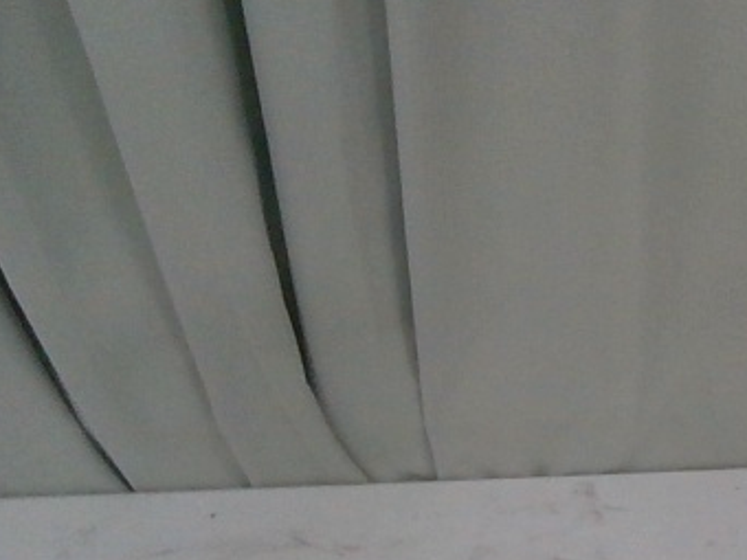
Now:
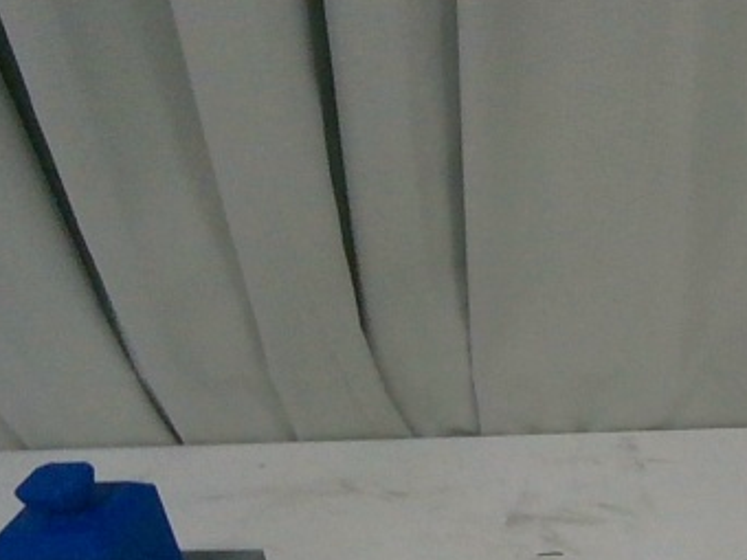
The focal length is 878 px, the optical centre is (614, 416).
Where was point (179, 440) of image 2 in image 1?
[129, 487]
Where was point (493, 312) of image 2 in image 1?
[443, 364]
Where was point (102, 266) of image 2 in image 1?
[36, 323]
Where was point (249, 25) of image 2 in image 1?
[174, 83]
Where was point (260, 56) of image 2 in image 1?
[187, 114]
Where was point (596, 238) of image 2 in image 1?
[546, 290]
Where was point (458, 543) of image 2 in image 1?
out of view
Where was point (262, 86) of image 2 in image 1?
[191, 145]
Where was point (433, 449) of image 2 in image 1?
[388, 496]
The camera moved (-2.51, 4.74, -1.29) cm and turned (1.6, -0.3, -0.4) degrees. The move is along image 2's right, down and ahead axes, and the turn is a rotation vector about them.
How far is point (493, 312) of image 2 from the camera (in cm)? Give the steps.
In image 1: (443, 364)
Lens distortion: small
Without the rotation = (443, 364) rotated by (-1.6, 0.3, 0.4) degrees = (448, 387)
Shift in y = 387 - 312 = 75 px
Pixels from centre = 387 - 416 = -29 px
Depth = (focal length · move down - pixels from centre · move ahead) / shift = (878 · 4.74 - (-29) · (-1.29)) / 75 = (4161.72 - 37.41) / 75 = 4124.31 / 75 = 55.0 cm
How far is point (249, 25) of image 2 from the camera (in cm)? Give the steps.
In image 1: (174, 83)
Lens distortion: small
Without the rotation = (174, 83) rotated by (-1.6, 0.3, 0.4) degrees = (186, 109)
Shift in y = 109 - 25 = 84 px
Pixels from centre = 109 - 416 = -307 px
Depth = (focal length · move down - pixels from centre · move ahead) / shift = (878 · 4.74 - (-307) · (-1.29)) / 84 = (4161.72 - 396.03) / 84 = 3765.69 / 84 = 44.8 cm
